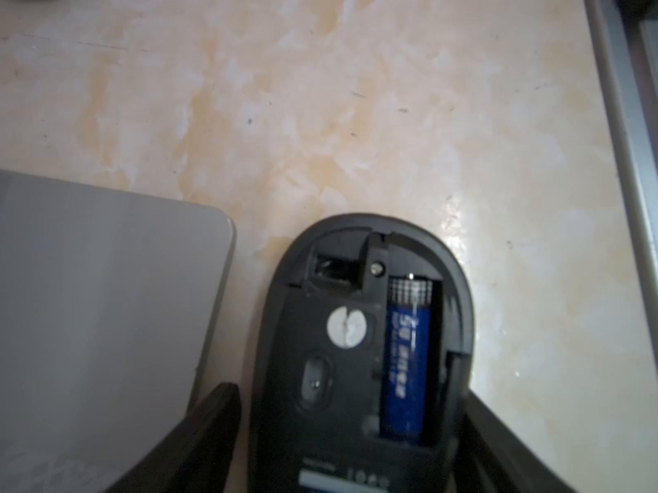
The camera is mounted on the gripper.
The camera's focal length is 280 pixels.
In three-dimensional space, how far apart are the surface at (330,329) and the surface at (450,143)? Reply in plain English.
approx 91 millimeters
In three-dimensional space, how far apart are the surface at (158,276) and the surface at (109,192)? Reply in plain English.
approx 38 millimeters
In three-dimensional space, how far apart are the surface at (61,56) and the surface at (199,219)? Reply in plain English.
approx 115 millimeters
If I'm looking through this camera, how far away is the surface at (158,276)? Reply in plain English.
I'd estimate 103 millimeters.
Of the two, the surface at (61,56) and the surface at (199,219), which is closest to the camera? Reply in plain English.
The closer one is the surface at (199,219).
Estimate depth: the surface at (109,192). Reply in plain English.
Somewhere near 110 millimeters.
